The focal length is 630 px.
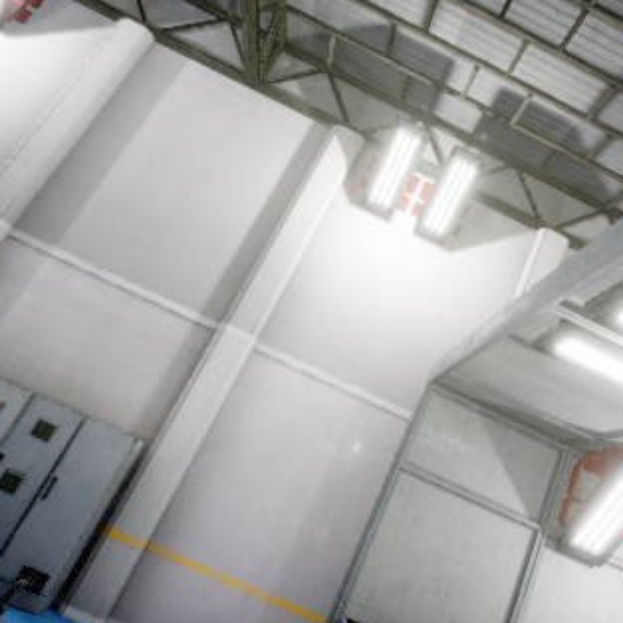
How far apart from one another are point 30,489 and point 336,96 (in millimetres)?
7515

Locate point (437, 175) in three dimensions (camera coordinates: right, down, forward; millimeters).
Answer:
(2258, -2405, 10864)

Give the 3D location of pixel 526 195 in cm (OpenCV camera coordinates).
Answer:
(393, -211, 1092)

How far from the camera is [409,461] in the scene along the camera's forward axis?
25.3 feet

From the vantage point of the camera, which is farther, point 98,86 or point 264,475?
point 98,86

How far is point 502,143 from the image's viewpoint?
1089cm

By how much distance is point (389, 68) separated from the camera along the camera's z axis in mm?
10614

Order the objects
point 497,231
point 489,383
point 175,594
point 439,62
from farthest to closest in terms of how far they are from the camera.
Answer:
point 497,231 → point 439,62 → point 175,594 → point 489,383

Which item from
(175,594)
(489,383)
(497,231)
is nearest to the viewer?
(489,383)

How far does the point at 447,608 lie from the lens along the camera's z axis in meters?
7.30

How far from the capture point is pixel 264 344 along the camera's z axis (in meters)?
9.97

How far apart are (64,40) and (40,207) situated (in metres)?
2.97

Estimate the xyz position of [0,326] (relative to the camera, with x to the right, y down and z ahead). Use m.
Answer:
(-4.19, 0.17, 9.86)

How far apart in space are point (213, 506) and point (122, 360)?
8.09 ft

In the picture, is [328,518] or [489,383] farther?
[328,518]

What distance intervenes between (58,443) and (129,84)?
5.79 meters

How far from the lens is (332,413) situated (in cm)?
975

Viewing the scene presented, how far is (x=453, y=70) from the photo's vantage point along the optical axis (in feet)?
32.4

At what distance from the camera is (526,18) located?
8209mm

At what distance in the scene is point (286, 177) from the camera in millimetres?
10702

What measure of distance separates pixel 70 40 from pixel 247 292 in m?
5.24

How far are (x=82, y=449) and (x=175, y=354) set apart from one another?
177 centimetres
